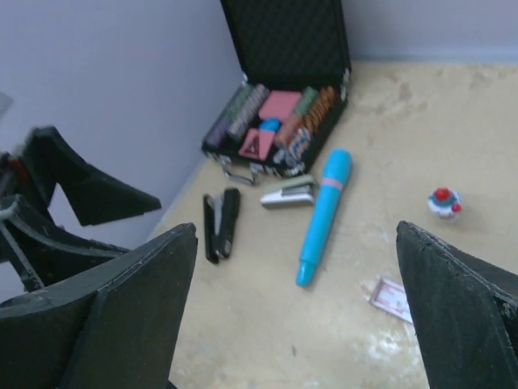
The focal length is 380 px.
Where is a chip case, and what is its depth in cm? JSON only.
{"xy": [287, 67], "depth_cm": 81.9}
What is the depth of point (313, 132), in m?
0.708
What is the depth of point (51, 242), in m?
0.246
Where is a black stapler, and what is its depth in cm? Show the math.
Location: (220, 223)
Opposite edges: (204, 225), (235, 225)
Span in pixels = 235 - 204 = 31 px
Physical span: about 6.1 cm
Depth = focal length * physical span / span in pixels = 380 * 6.1 / 31 = 74.8 cm
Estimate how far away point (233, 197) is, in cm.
73.3
